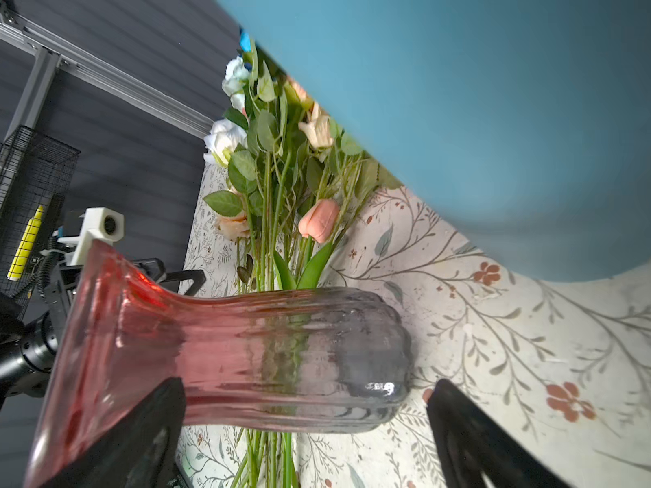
How much more depth does the spot at (96, 227) have than the spot at (143, 410), in cm?
19.7cm
What's the camera's distance to the spot at (237, 389), in cm?
13.5cm
Tell me which of the spot at (475, 22) and the spot at (148, 416) sits nearer to the lens.
the spot at (475, 22)
I'd like to know the distance between the spot at (475, 22) and the spot at (148, 416). Use cm.
10.5cm
Could you estimate how far the spot at (180, 408) is from the camera, in cm?
8.9cm
Work out how far the spot at (96, 227) is from the spot at (143, 410). Use cm.
27.8cm
10cm: is the spot at (418, 317) farther than that from the camera? (yes/no)
yes
